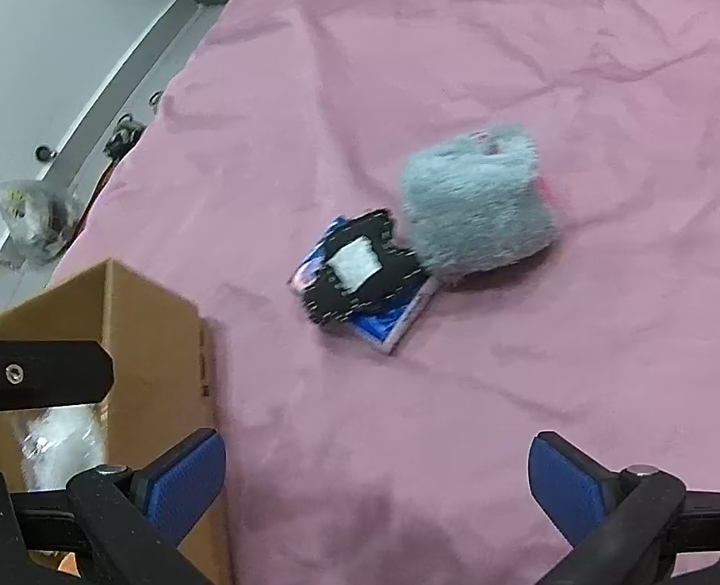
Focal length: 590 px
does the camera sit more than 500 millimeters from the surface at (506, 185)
no
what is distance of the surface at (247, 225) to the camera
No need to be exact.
approximately 423 millimeters
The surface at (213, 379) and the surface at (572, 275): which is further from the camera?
the surface at (213, 379)
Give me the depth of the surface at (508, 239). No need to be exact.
approximately 281 millimeters
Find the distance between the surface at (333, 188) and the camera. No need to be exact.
approximately 401 millimeters
